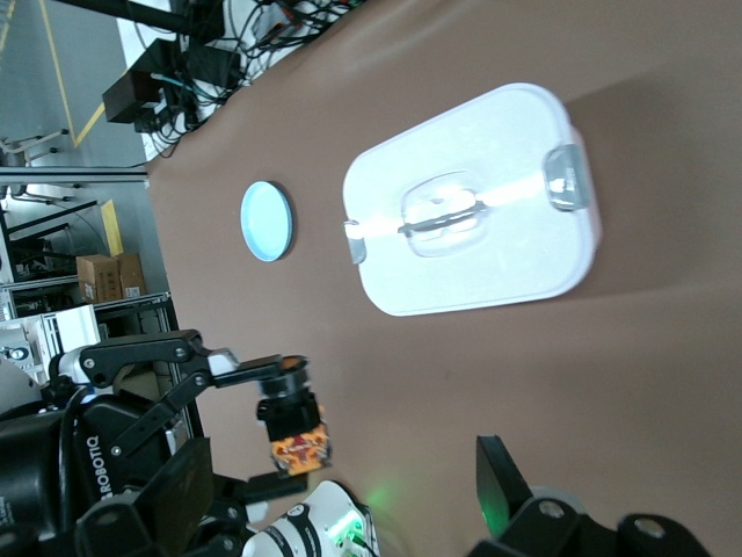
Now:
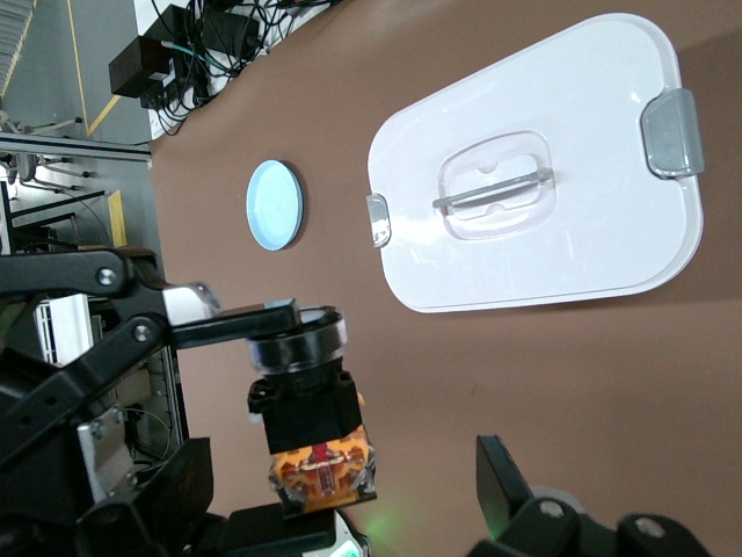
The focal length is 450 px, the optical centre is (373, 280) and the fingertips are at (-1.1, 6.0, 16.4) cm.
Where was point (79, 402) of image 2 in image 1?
[168, 418]
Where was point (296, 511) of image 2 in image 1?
[285, 474]
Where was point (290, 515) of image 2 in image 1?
[283, 477]
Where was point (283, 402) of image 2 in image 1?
[276, 413]
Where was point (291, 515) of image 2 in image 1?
[283, 477]
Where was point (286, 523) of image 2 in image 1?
[280, 481]
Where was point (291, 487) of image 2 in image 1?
[282, 461]
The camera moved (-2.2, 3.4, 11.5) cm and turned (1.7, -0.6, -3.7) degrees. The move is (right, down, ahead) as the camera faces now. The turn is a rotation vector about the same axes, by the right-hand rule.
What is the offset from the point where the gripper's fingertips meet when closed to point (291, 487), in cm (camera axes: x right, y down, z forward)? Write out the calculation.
In image 1: (282, 461)
Lens distortion: too large to triangulate
Depth ≈ 20.7 cm
Right of the camera = (x - centre x) · depth / focal length = (291 - 373) · 20.7 / 450 = -3.8 cm
Down from the camera = (y - centre y) · depth / focal length = (487 - 280) · 20.7 / 450 = 9.5 cm
Offset = (right, down, depth) - fingertips = (-3.8, 9.5, 20.7) - (-1.1, 6.0, 16.4) = (-2.7, 3.5, 4.3) cm
Between the fingers? no
